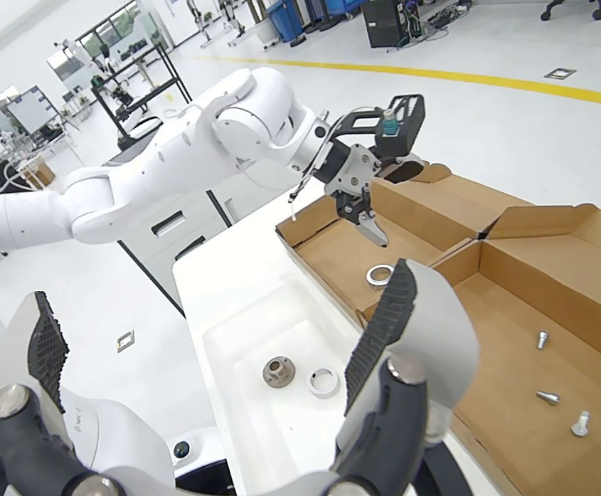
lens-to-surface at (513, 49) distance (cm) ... 275.1
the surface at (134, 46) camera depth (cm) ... 508.0
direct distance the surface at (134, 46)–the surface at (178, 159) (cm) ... 605.1
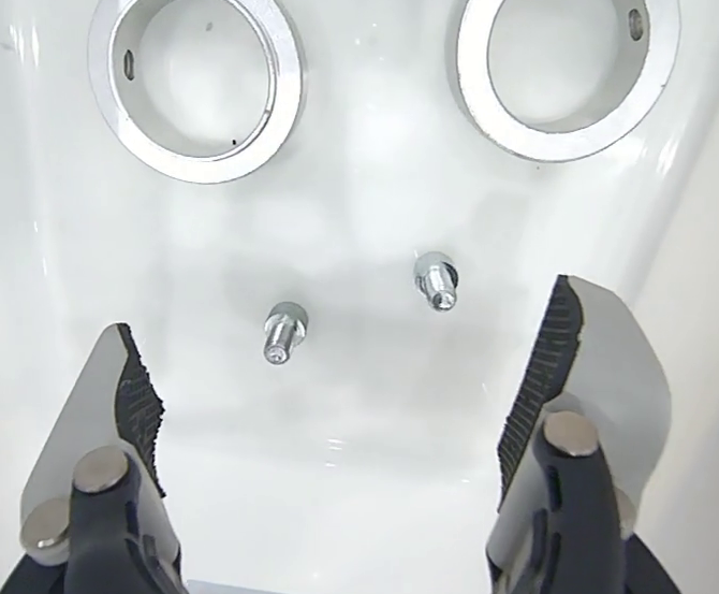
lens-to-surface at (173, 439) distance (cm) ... 18.8
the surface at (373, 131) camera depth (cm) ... 13.7
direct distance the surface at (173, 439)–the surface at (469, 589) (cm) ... 14.3
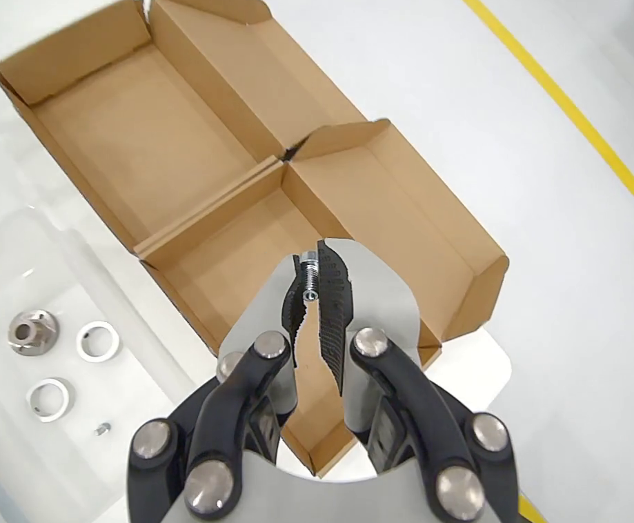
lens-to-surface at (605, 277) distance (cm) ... 136.2
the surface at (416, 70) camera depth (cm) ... 148.0
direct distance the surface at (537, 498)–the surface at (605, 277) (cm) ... 97.6
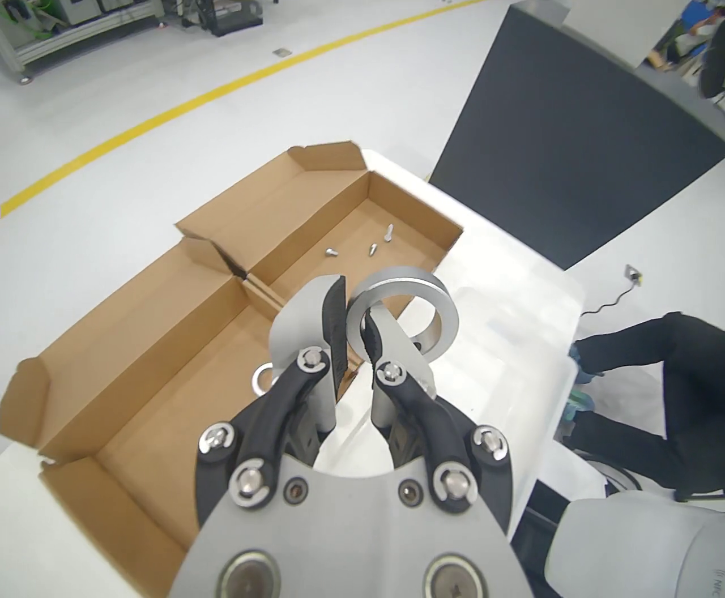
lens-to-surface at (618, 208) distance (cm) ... 89.0
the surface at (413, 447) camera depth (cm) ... 7.6
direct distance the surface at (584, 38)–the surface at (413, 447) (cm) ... 118.6
